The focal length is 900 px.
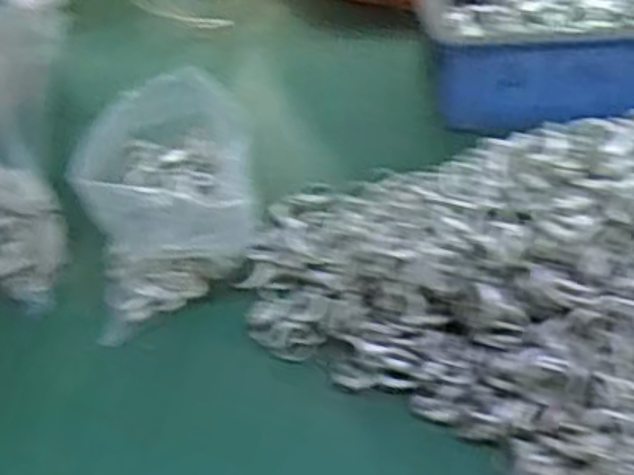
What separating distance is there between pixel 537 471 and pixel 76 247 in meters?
0.270

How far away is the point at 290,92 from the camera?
0.694 m

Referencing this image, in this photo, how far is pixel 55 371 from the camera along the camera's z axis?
0.458 metres

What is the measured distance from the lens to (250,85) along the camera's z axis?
26.82 inches

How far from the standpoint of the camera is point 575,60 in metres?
0.559

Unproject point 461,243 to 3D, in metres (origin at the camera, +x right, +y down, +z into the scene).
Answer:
(0.065, 0.002, 0.409)

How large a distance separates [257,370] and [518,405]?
5.05 inches

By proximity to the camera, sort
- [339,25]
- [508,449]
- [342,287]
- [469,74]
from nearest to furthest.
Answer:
[508,449] → [342,287] → [469,74] → [339,25]

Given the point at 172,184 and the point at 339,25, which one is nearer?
the point at 172,184

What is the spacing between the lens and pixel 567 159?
42.1 centimetres

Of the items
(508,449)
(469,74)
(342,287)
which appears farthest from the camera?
(469,74)

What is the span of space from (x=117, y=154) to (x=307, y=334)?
0.449 feet

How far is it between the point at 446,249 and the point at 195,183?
14.4 centimetres

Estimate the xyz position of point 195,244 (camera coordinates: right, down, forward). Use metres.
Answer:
(-0.062, 0.004, 0.462)

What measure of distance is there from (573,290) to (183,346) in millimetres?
197

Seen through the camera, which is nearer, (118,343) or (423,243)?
(423,243)

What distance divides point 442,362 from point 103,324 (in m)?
0.180

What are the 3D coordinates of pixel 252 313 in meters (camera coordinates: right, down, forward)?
(-0.033, 0.039, 0.466)

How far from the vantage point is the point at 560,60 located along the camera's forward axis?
0.559 m

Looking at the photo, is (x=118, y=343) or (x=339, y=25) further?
(x=339, y=25)

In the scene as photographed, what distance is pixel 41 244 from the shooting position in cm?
49.2

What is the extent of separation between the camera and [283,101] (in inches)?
27.12

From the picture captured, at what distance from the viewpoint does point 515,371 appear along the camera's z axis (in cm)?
40.1
